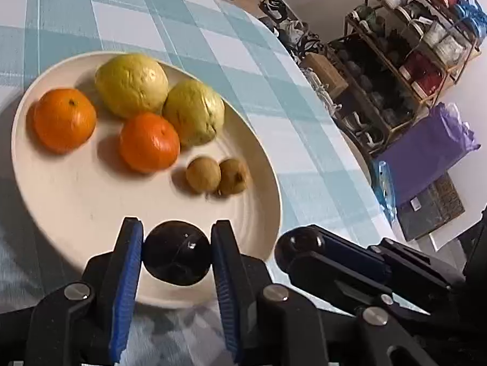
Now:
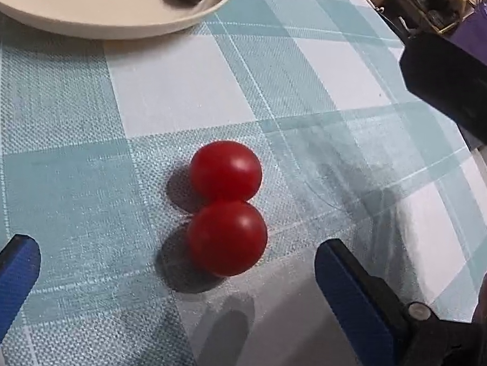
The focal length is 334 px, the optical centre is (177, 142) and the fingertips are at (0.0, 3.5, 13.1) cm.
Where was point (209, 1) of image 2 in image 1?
[257, 231]
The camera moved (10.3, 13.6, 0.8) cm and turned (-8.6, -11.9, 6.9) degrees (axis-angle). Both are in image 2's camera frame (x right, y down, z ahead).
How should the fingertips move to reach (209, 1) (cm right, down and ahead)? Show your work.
Match in image 1: (257, 231)
Lens distortion: noticeable, but triangulation still works here
Without the rotation = (257, 231) rotated by (8.6, 11.9, -6.9) degrees = (340, 169)
Parallax in y = 169 - 1 = 168 px
Pixels from centre = 169 - 142 = 27 px
Depth = (focal length × move down - pixels from centre × move ahead) / parallax = (334 × 13.6 - 27 × 0.8) / 168 = (4542.4 - 21.6) / 168 = 4520.8 / 168 = 26.9 cm
Right of the camera ≈ 2.8 cm
Down from the camera ≈ -12.2 cm
Offset = (right, down, depth) - fingertips = (2.8, -12.2, 26.9) - (0.0, 3.5, 13.1) = (2.8, -15.7, 13.8) cm
Is that point where the fingertips would close? no
